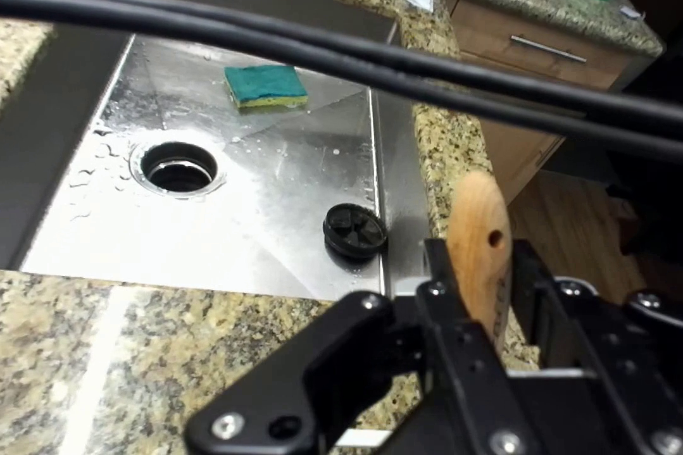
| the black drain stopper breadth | 0.085 m |
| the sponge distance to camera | 0.714 m |
